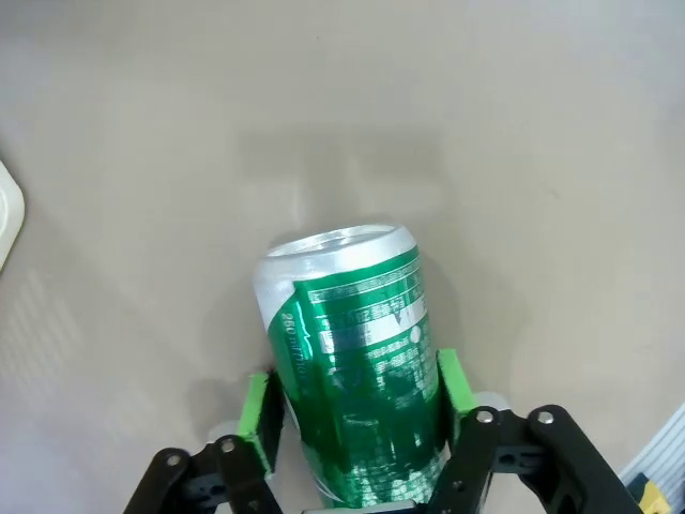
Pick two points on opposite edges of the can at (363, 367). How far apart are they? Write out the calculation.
True size ≈ 4.7 cm
Opposite edges: (281, 381), (435, 356)
Size in the image = √((435 - 281)² + (381 - 356)²) = 156 px
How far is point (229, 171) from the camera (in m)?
0.138
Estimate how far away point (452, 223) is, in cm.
15.1
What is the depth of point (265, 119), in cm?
13.7
